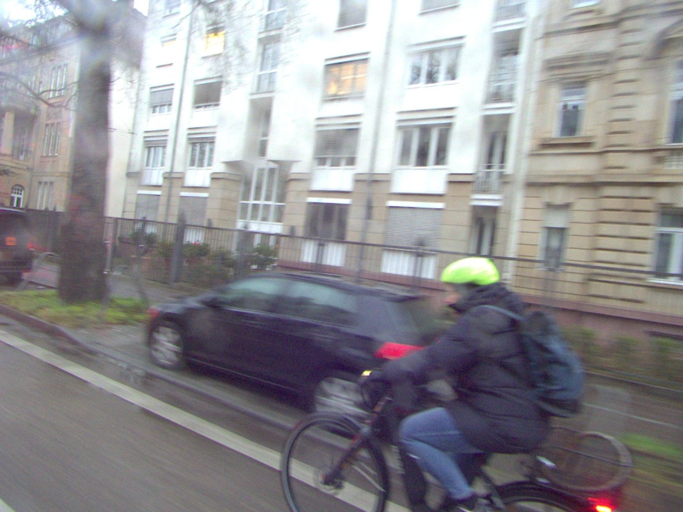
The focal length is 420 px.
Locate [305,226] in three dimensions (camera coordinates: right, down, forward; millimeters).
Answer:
(-1505, -1194, 17870)

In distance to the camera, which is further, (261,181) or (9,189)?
(9,189)

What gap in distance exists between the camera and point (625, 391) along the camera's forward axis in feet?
22.2

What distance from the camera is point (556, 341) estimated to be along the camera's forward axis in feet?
5.97

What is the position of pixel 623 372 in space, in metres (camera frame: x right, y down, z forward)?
(4.80, 1.91, 7.12)

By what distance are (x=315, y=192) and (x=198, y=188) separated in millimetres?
7165

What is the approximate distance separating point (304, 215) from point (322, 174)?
1816mm

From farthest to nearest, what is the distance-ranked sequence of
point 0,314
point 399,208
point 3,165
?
1. point 3,165
2. point 399,208
3. point 0,314

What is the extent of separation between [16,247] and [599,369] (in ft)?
44.7

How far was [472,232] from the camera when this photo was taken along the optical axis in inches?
582

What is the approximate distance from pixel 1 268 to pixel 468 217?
13.3m

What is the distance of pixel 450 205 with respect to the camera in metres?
14.7

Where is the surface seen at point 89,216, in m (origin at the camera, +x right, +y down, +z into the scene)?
(-4.58, -0.69, 7.66)

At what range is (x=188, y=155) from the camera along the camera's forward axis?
2230 centimetres

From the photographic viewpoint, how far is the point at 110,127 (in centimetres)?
807

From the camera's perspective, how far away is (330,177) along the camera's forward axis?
17.6 metres

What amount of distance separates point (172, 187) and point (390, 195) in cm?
1278

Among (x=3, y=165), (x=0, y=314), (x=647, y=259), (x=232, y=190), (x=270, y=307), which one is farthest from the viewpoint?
(x=3, y=165)

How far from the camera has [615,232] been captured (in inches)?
471

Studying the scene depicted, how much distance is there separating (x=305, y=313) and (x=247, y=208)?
1797cm

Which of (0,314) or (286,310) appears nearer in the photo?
(286,310)

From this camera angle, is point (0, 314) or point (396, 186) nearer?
point (0, 314)

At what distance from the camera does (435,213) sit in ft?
49.2
